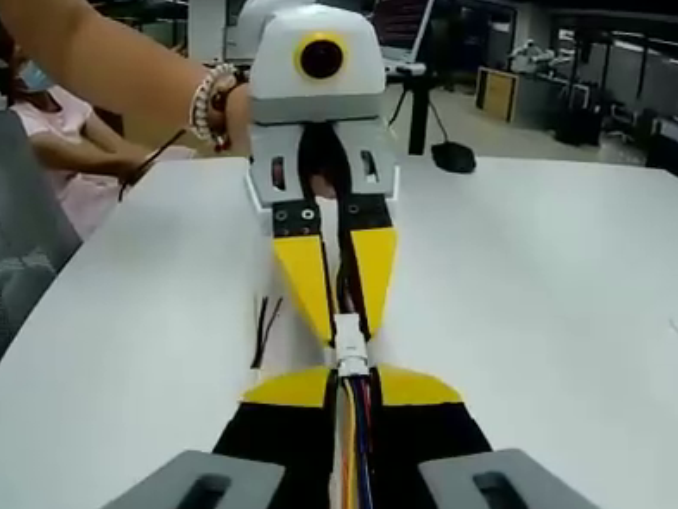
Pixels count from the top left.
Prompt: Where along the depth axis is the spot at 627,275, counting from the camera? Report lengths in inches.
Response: approximately 12.1 inches

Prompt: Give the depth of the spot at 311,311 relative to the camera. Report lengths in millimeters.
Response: approximately 149 millimeters

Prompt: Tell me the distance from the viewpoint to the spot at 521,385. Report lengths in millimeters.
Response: approximately 210 millimeters

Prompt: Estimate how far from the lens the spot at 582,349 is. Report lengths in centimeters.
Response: approximately 22.9 centimeters

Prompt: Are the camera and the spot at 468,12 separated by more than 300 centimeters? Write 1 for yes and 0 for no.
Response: 1

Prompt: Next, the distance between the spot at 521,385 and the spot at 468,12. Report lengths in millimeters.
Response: approximately 6194 millimeters

